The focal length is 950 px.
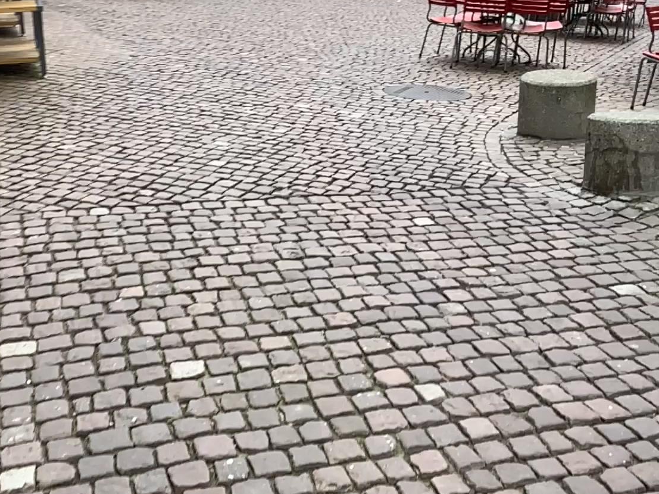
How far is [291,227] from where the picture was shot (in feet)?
14.0

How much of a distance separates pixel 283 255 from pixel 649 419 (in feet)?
5.52

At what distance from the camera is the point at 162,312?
3.41 m

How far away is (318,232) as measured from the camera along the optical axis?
423cm

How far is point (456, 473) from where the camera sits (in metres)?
2.52

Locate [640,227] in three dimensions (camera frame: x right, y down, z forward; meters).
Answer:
(1.45, -0.09, 4.46)

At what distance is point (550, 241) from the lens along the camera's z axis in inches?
167

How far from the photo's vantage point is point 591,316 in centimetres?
346

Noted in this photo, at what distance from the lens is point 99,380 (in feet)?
9.70

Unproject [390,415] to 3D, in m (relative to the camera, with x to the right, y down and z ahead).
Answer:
(0.17, 0.48, 2.79)

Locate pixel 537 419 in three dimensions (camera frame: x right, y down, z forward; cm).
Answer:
(59, 49, 277)

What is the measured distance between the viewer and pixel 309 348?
10.4ft

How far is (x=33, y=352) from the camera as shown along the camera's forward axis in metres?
3.12
